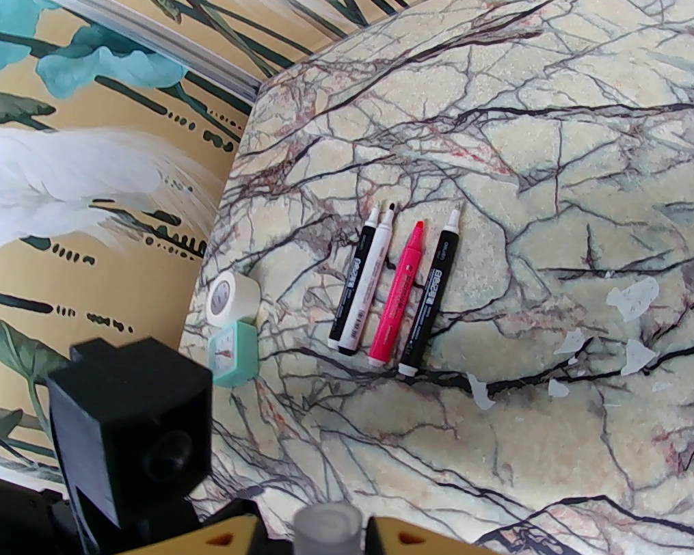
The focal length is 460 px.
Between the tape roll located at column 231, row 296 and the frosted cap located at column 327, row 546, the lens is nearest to the frosted cap.
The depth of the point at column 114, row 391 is 4.2 in.
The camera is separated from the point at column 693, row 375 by 7.7 in.
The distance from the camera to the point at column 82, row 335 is 24.2 in.
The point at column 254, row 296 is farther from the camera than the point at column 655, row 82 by 10.6 in.
